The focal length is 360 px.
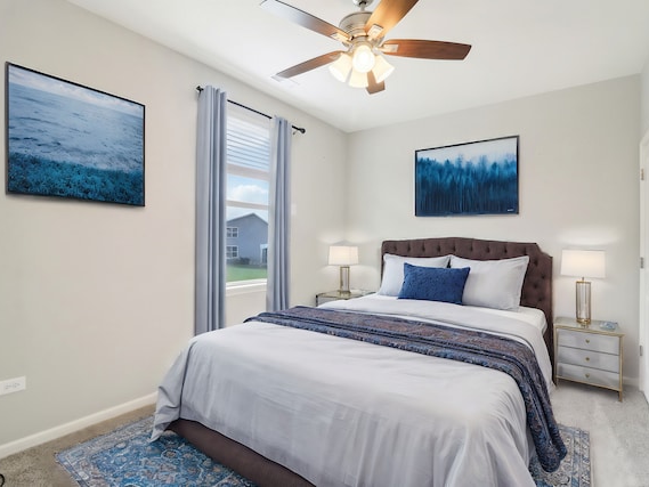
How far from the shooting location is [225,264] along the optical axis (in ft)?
10.7

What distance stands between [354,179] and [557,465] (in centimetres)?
382

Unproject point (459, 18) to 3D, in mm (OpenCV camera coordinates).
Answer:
(896, -1492, 2388)

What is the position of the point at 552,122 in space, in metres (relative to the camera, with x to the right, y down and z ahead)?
(2.22, -1.18, 3.47)

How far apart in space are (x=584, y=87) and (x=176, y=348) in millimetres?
4327

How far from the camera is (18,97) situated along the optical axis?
86.2 inches

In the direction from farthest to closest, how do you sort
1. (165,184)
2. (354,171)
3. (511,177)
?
(354,171)
(511,177)
(165,184)

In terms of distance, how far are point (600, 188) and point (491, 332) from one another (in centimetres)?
201

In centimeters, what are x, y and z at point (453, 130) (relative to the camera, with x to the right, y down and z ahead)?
(146, -128, 407)

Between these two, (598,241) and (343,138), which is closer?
(598,241)

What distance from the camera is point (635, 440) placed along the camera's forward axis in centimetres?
223

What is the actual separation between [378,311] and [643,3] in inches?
104

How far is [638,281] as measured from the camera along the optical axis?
3.07 meters

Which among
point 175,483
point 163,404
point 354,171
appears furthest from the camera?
point 354,171

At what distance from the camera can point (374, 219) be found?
4687mm

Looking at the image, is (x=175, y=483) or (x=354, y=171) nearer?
(x=175, y=483)

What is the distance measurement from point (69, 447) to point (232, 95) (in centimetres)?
297

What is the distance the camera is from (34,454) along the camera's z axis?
7.11ft

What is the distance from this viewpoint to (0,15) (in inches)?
84.2

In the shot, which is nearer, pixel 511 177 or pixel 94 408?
pixel 94 408

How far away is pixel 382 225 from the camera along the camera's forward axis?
4610 millimetres

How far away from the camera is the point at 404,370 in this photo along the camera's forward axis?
166 centimetres

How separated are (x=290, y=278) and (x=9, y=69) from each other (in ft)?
9.08
